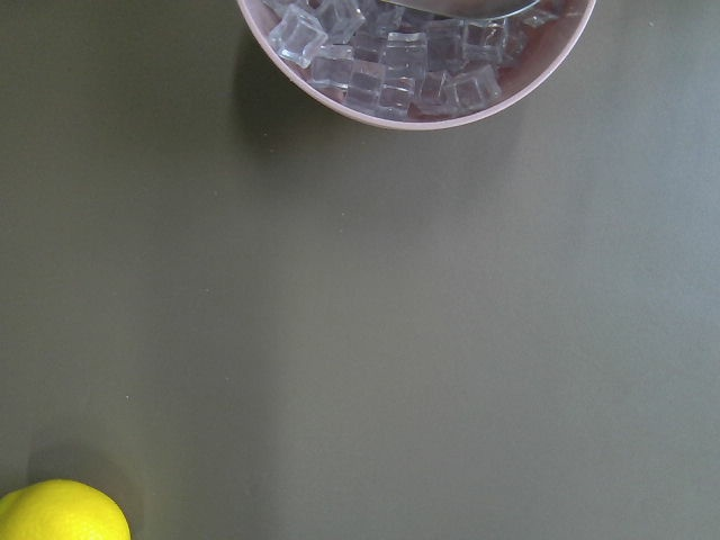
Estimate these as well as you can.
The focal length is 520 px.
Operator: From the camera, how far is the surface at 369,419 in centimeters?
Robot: Its depth is about 38.6 cm.
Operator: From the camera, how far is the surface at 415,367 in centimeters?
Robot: Its depth is about 38.5 cm.
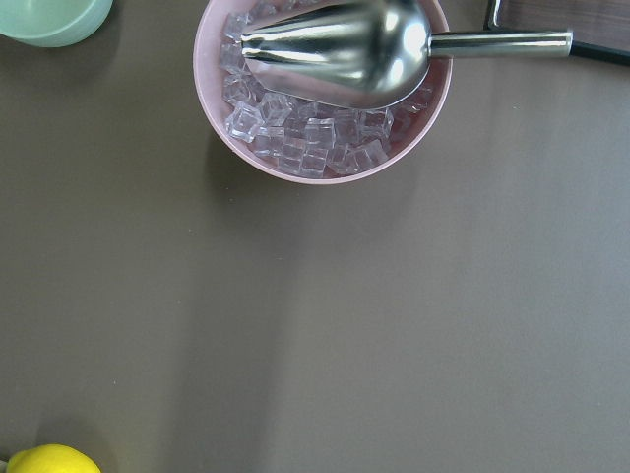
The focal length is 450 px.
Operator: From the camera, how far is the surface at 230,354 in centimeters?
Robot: Its depth is about 43.1 cm.
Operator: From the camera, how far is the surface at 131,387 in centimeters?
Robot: Its depth is about 43.1 cm.
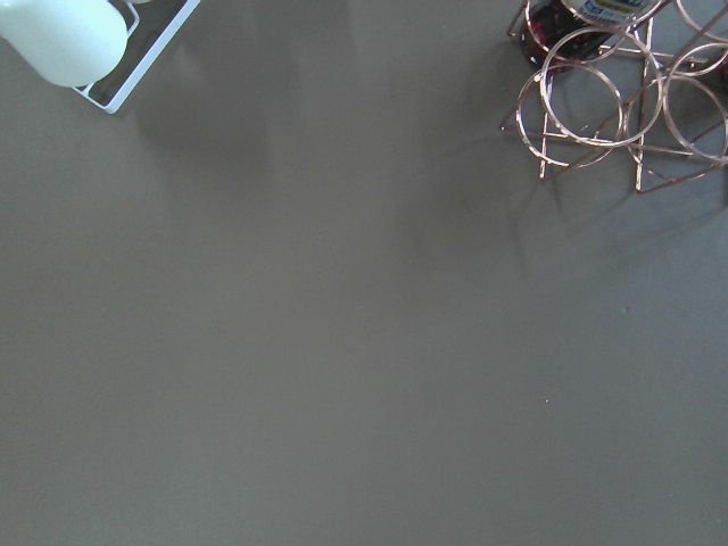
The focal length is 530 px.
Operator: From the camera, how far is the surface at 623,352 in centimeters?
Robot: Its depth is about 47.1 cm.
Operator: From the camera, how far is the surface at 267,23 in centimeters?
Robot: Its depth is about 48.0 cm.
